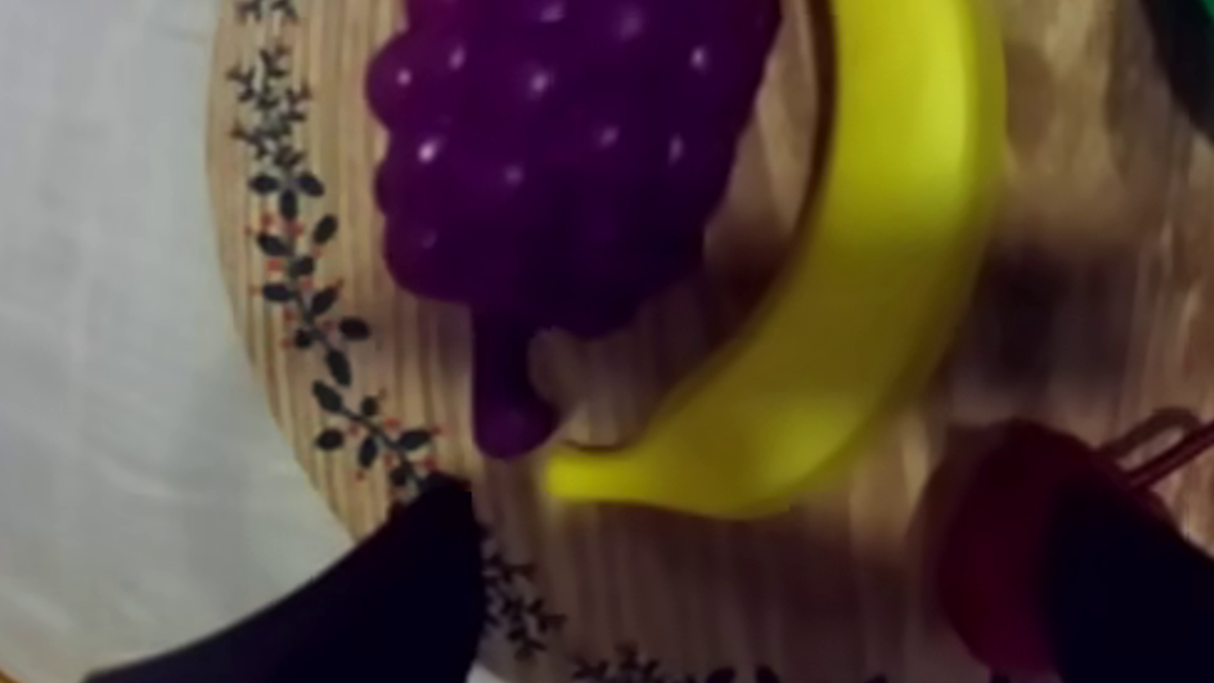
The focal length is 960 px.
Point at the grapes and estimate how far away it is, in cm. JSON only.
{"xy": [574, 90], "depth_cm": 15.4}
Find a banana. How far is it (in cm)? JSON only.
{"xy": [887, 229], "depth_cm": 17.1}
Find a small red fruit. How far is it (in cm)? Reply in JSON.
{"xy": [994, 542], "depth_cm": 17.4}
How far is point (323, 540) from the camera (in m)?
0.23
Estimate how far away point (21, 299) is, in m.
0.23
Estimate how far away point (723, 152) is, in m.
0.17
